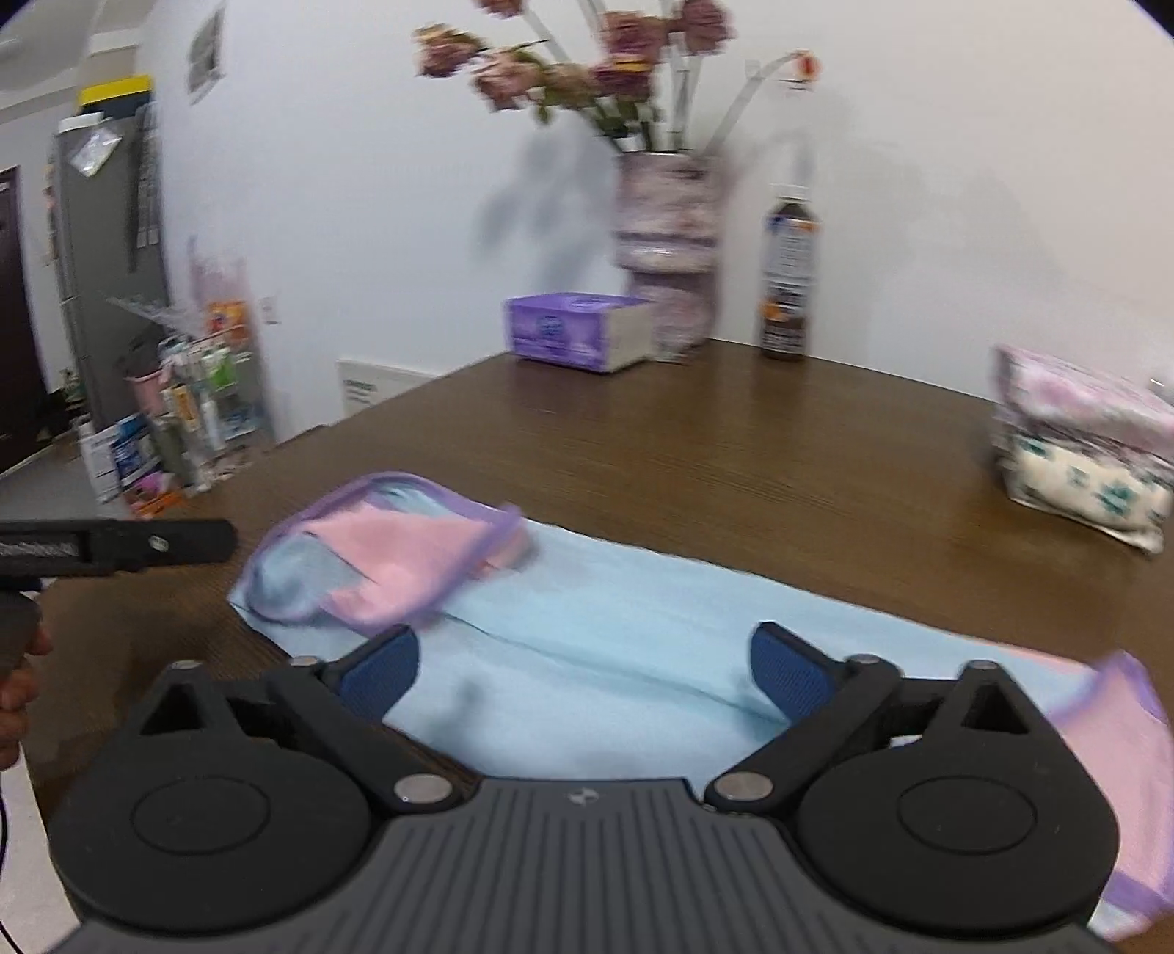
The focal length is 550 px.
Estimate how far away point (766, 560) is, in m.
0.28
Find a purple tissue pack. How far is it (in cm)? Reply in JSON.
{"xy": [593, 332], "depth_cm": 52.7}
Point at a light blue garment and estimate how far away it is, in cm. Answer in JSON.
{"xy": [593, 660], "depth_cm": 21.0}
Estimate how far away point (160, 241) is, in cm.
177.6
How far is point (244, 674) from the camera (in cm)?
21.0
